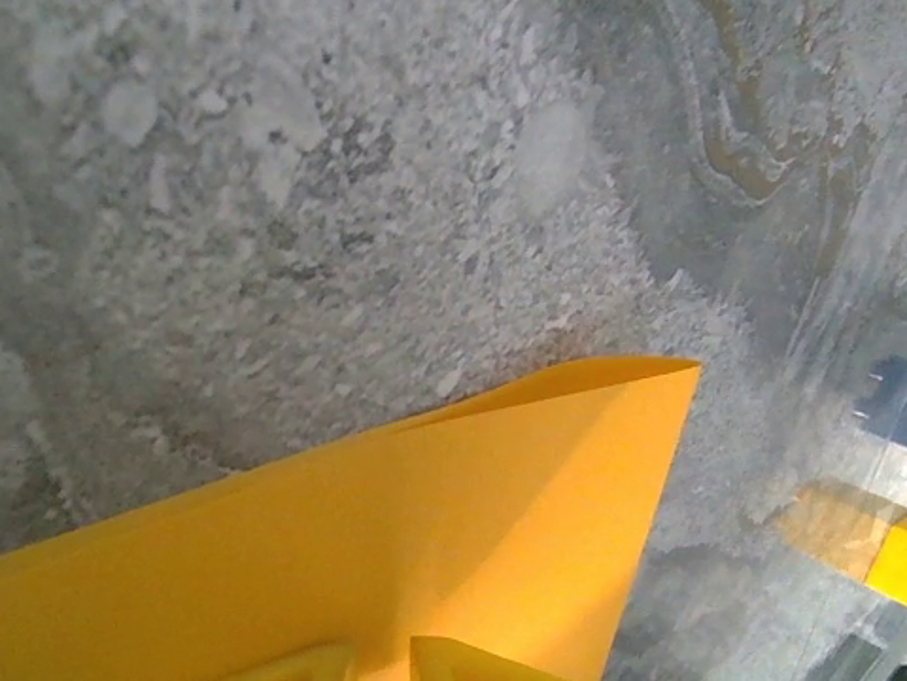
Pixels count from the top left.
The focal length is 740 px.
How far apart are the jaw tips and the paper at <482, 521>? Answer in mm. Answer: 24
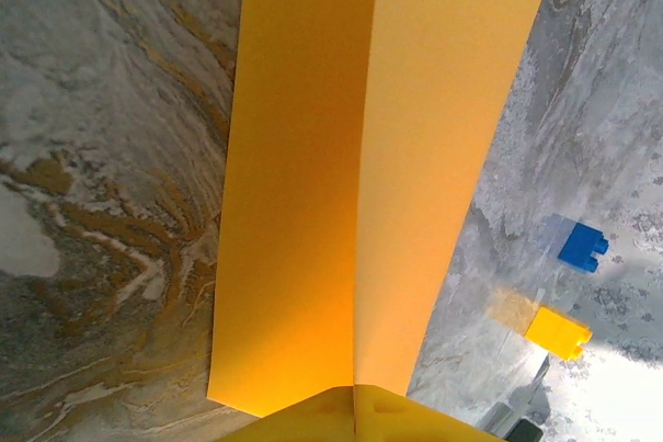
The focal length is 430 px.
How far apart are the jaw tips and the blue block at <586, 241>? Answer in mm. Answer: 295
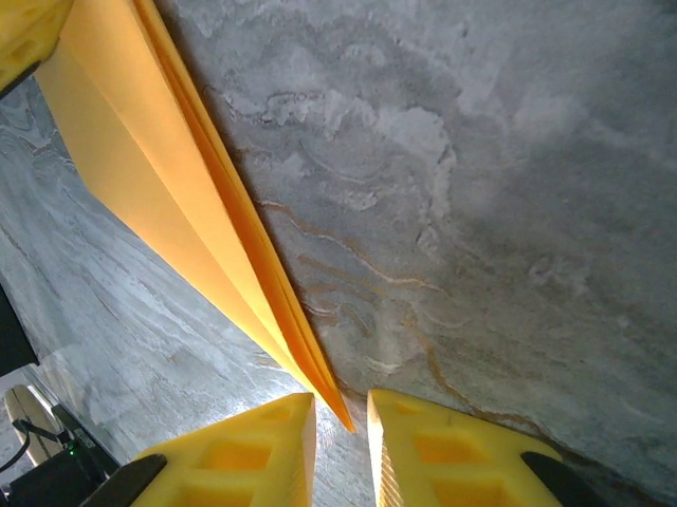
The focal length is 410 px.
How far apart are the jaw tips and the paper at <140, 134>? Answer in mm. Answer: 92
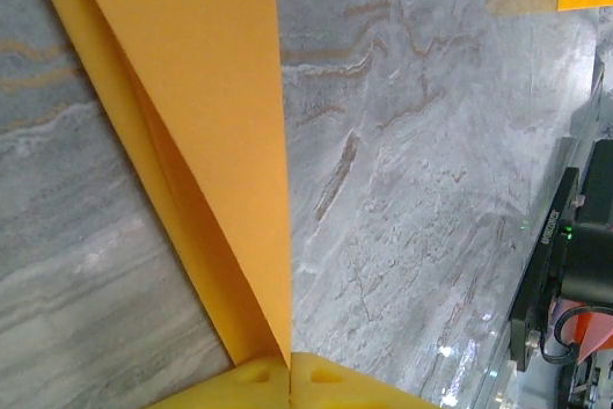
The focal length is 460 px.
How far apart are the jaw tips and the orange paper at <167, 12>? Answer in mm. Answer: 71
